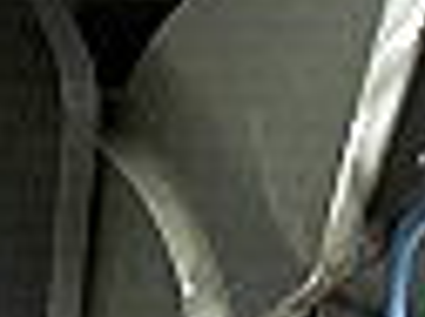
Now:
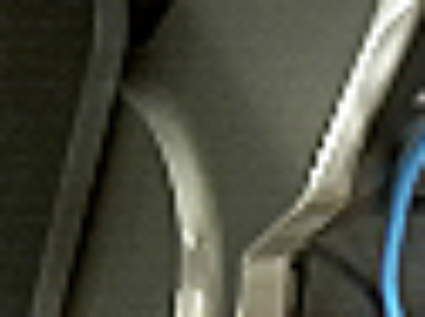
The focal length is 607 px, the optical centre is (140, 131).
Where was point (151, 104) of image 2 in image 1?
[136, 163]
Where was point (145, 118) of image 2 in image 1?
[130, 179]
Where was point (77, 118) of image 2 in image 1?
[60, 188]
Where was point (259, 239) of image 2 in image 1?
[268, 316]
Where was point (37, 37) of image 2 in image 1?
[2, 103]
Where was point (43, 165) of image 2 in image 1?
[31, 236]
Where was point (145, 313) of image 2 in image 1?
out of view
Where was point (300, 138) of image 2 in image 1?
[300, 204]
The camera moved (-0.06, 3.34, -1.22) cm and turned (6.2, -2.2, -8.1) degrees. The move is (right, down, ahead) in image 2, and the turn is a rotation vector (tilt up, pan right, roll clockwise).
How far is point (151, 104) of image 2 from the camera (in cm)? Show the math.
Match in image 1: (136, 163)
Lens distortion: small
With the camera's turn undone = (136, 163) rotated by (-6.2, 2.2, 8.1) degrees = (150, 230)
Disparity in y = 230 - 104 = 126 px
Pixels from centre = 230 - 131 = 99 px
Depth = (focal length * move down - pixels from centre * move ahead) / disparity = (607 * 3.34 - 99 * (-1.22)) / 126 = (2027.38 - (-120.78)) / 126 = 2148.16 / 126 = 17.0 cm
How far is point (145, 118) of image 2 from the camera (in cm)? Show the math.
Match in image 1: (130, 179)
Lens distortion: small
With the camera's turn undone = (130, 179) rotated by (-6.2, 2.2, 8.1) degrees = (142, 245)
Disparity in y = 245 - 118 = 127 px
Pixels from centre = 245 - 131 = 114 px
Depth = (focal length * move down - pixels from centre * move ahead) / disparity = (607 * 3.34 - 114 * (-1.22)) / 127 = (2027.38 - (-139.08)) / 127 = 2166.46 / 127 = 17.1 cm
